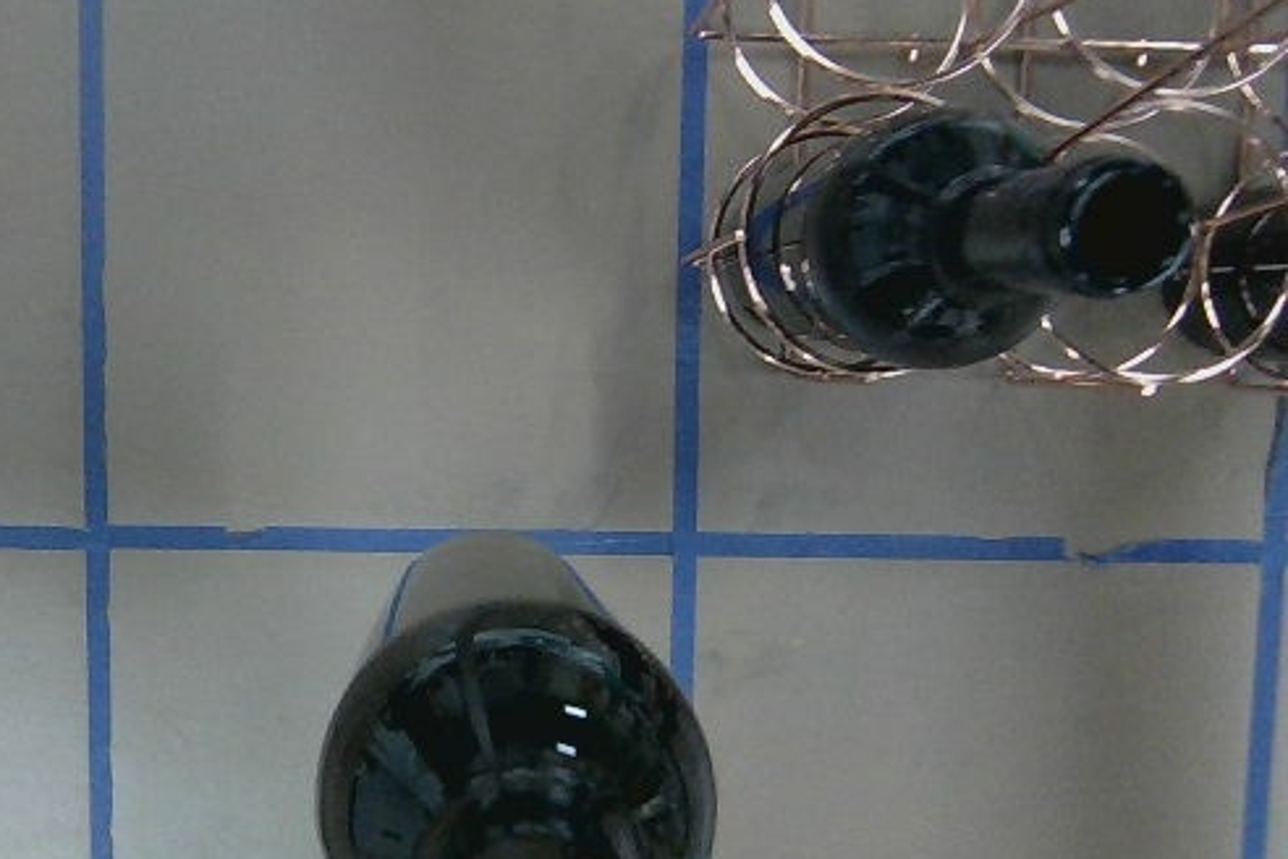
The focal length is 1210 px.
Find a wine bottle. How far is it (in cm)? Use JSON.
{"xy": [941, 229], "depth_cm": 29.7}
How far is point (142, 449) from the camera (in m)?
0.502
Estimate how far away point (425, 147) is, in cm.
48.7
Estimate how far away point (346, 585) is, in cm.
50.4
